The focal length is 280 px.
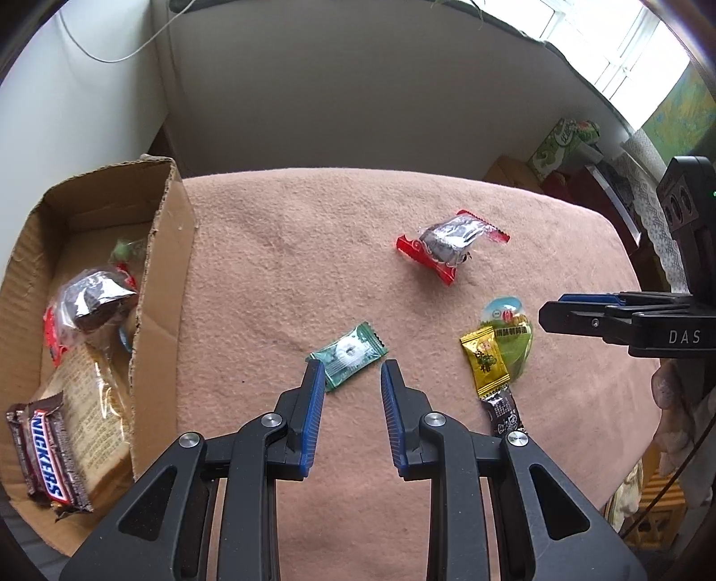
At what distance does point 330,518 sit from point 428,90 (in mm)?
757

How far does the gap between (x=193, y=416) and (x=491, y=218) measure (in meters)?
0.30

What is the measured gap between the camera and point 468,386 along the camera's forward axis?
175 mm

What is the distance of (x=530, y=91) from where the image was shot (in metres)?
0.48

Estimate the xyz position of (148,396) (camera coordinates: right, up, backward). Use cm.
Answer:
(-9.6, -4.6, -9.6)

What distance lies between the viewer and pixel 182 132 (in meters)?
0.48

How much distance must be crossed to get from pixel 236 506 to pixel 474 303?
0.664ft

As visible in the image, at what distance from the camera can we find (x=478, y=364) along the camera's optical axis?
0.578 feet

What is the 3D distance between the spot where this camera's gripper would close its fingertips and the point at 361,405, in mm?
42

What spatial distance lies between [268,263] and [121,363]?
12.8 cm

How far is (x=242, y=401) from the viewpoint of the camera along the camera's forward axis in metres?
0.15

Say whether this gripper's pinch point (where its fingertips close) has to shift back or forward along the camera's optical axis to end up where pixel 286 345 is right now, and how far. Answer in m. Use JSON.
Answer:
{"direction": "forward", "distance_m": 0.034}

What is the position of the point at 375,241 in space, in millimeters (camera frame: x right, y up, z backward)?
(17, 42, -205)

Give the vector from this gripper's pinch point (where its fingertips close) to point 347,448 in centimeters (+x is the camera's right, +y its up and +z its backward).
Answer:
(-0.3, -5.5, -1.6)

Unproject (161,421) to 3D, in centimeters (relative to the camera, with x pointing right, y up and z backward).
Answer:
(-9.9, -6.4, -10.6)

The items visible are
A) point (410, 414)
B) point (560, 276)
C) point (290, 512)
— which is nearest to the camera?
point (410, 414)

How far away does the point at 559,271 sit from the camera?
0.782 ft

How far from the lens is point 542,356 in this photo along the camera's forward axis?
196mm

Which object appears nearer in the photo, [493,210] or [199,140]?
[493,210]

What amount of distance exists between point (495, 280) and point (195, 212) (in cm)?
25.4

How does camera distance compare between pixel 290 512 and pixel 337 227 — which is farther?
pixel 337 227

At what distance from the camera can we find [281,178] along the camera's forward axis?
0.21 meters

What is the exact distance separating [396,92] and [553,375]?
63.7 centimetres

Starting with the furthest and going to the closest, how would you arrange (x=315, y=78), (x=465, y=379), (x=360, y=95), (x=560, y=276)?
1. (x=360, y=95)
2. (x=315, y=78)
3. (x=560, y=276)
4. (x=465, y=379)

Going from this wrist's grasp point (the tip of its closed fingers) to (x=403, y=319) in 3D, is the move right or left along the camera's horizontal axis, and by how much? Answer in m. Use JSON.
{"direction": "right", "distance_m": 0.035}

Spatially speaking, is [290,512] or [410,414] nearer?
[410,414]

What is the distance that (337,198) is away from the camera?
212 millimetres
